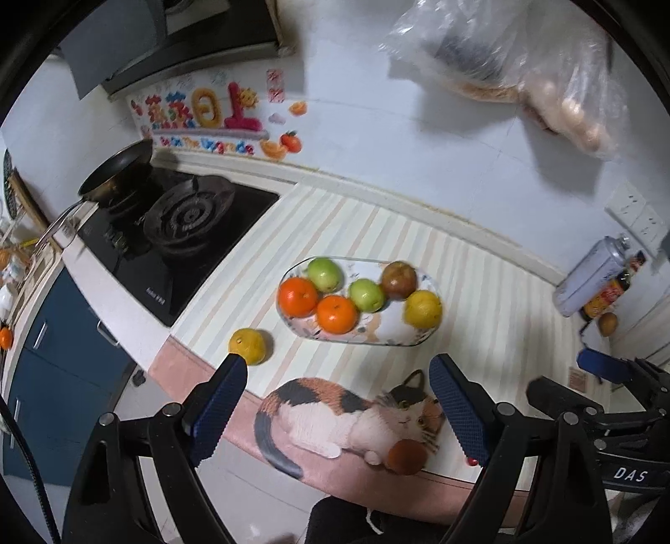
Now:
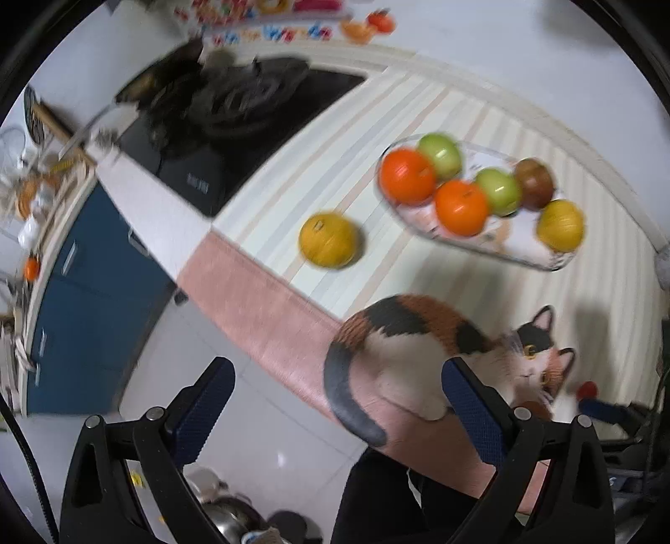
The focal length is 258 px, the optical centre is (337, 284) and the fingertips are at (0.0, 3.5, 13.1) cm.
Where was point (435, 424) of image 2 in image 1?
[335, 460]
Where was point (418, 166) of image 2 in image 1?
[302, 290]
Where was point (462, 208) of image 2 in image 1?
[334, 317]
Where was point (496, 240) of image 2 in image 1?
[367, 331]
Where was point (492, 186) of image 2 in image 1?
[358, 293]
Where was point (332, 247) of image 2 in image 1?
[249, 353]
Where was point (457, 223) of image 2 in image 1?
[333, 326]
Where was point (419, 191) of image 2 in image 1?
[305, 307]
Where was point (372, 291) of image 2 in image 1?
[279, 378]
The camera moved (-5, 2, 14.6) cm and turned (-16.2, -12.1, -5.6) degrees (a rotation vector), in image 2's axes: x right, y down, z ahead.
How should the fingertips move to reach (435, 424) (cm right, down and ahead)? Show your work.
Match in image 1: (335, 460)
Lens distortion: too large to triangulate
Depth by eye ≈ 21.9 cm
Right of the camera ≈ 9.9 cm
Down from the camera ≈ 14.1 cm
From the fingertips = (right, down, depth) − fingertips = (9.9, 14.1, 21.9) − (0.0, 3.5, 13.1) = (9.9, 10.6, 8.8) cm
Between the fingers? no
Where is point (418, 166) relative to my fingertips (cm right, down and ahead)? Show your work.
Match in image 1: (302, 290)
Lens distortion: too large to triangulate
Depth by eye ≈ 23.5 cm
Right of the camera ≈ 8.3 cm
Down from the camera ≈ -12.2 cm
From the fingertips = (right, down, depth) − fingertips = (8.3, -12.2, 23.5) − (0.0, 3.5, 13.1) = (8.3, -15.7, 10.4) cm
Between the fingers? no
